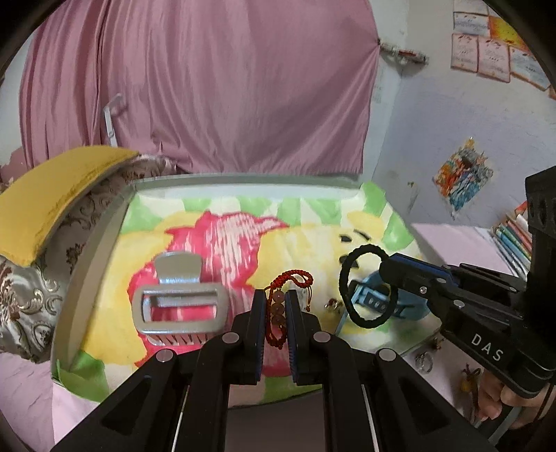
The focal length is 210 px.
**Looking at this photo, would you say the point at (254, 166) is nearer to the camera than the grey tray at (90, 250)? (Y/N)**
N

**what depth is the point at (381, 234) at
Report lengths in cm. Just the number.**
26.3

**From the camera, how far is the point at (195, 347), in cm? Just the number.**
12.1

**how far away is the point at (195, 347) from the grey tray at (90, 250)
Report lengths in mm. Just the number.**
128

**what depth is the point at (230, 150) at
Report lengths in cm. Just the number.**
114.7

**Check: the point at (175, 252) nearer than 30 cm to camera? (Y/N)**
Y

